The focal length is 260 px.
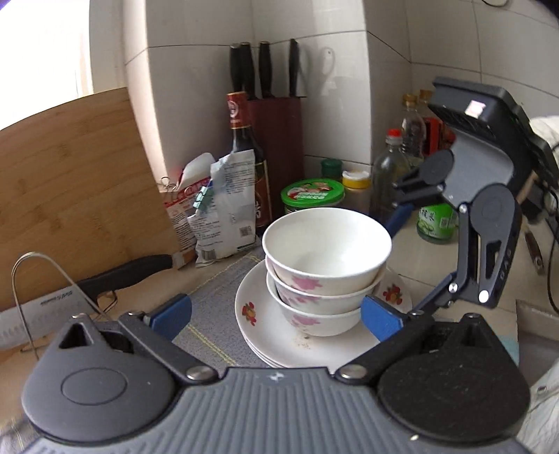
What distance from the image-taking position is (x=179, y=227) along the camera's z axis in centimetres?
37.5

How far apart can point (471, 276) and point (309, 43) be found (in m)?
0.46

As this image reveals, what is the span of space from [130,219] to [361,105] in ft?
1.32

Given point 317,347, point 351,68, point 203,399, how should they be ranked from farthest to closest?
1. point 351,68
2. point 317,347
3. point 203,399

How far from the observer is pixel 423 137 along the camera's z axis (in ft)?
1.41

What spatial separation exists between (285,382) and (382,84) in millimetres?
491

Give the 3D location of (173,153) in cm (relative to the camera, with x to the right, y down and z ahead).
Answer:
(-17.5, -13.7, 40.1)

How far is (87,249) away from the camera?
0.25m

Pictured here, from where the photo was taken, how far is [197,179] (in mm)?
400

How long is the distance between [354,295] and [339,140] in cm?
35.3

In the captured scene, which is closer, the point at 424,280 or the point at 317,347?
the point at 317,347

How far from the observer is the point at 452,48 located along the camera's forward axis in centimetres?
48.8

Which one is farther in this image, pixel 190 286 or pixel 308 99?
pixel 308 99

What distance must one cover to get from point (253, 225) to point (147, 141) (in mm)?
244

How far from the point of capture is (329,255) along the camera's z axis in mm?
257

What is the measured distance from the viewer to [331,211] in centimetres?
26.0

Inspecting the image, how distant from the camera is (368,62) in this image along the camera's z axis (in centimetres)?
34.6

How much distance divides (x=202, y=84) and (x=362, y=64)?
280 millimetres

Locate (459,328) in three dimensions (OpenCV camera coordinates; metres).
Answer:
(0.071, 0.037, 0.078)

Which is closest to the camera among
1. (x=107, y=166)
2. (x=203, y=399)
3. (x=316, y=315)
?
(x=203, y=399)

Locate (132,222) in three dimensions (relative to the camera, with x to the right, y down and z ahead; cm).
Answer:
(-18.4, -1.4, 29.6)

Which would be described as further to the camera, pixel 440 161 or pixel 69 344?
pixel 440 161

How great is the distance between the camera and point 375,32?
13.37 inches
